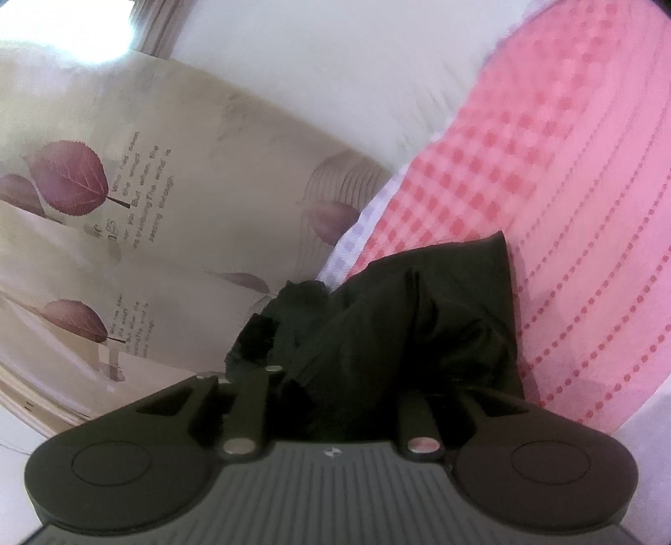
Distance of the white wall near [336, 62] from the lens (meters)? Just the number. 0.260
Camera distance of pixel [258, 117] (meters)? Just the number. 0.299
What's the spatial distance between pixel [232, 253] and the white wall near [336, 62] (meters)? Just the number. 0.277
